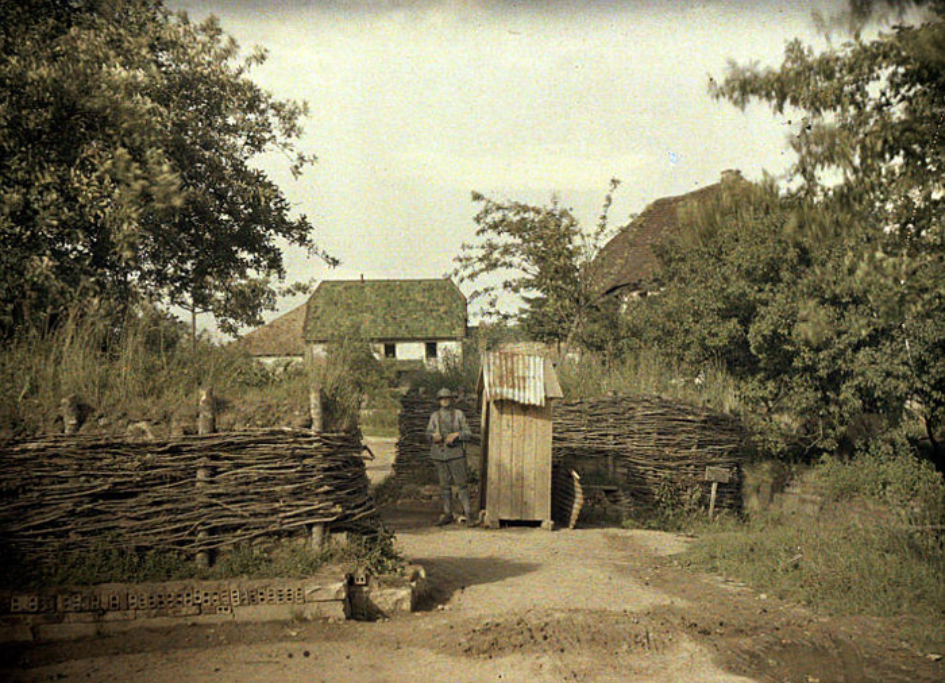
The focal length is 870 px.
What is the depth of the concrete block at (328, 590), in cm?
770.7
